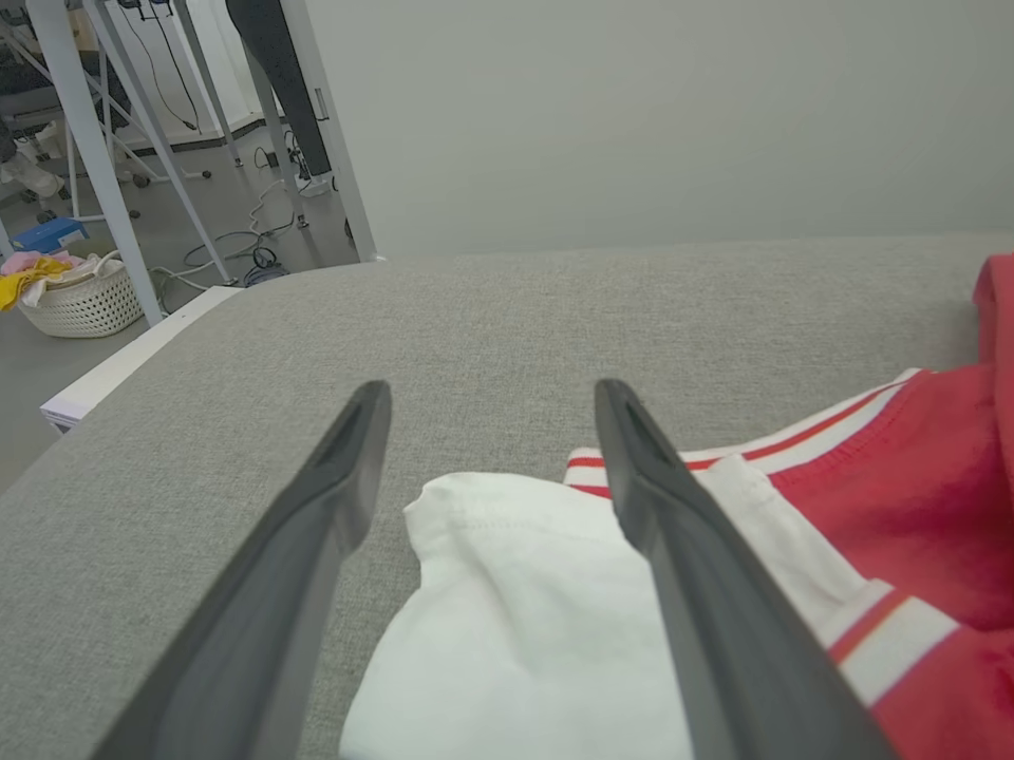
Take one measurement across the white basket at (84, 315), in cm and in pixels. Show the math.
True size ≈ 12.8 cm
Edge pixels: (70, 284), (95, 336)
Size in pixels = √((95 - 70)² + (336 - 284)²) = 58 px
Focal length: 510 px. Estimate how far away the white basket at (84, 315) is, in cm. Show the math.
Depth = focal length × true size / size in pixels = 510 × 12.8 / 58 = 112.6 cm
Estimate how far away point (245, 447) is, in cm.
25.5
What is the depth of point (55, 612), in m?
0.199
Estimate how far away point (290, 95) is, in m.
1.224
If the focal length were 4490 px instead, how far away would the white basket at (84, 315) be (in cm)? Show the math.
Depth = focal length × true size / size in pixels = 4490 × 12.8 / 58 = 990.9 cm
